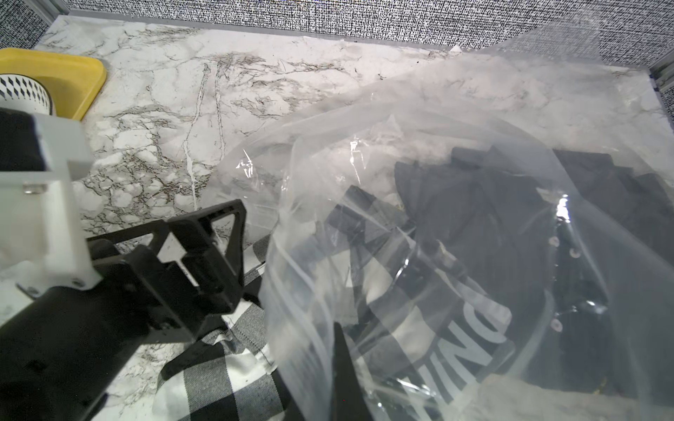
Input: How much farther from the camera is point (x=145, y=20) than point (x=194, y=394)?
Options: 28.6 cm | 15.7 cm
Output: 28.6 cm
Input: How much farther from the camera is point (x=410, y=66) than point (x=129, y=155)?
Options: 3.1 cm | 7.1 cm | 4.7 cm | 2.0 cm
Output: 7.1 cm
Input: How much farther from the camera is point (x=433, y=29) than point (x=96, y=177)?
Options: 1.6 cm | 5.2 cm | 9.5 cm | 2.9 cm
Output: 9.5 cm
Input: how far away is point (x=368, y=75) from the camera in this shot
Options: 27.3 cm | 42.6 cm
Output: 42.6 cm
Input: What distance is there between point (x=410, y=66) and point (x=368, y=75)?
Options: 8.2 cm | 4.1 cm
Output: 8.2 cm
